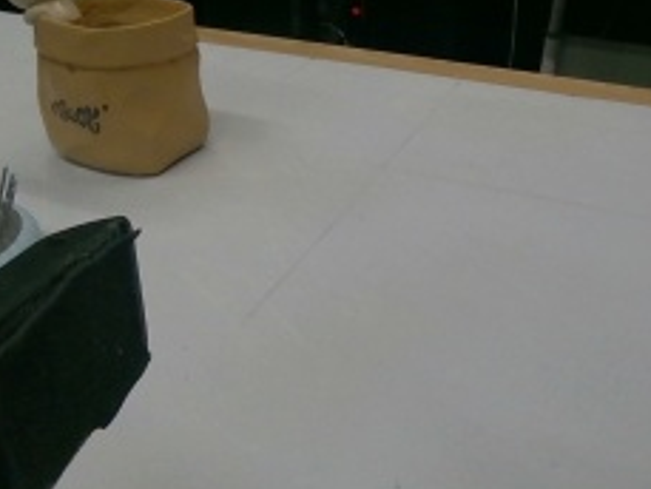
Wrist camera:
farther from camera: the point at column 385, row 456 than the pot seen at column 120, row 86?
Nope.

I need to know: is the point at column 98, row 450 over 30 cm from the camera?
Nope.

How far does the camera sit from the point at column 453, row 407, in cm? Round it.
The point at column 453, row 407 sits about 19 cm away.

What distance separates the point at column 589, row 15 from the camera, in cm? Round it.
Approximately 157 cm.

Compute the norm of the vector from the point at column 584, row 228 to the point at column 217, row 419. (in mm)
About 178 mm, straight-line.

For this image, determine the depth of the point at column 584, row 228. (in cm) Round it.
Roughly 27 cm.

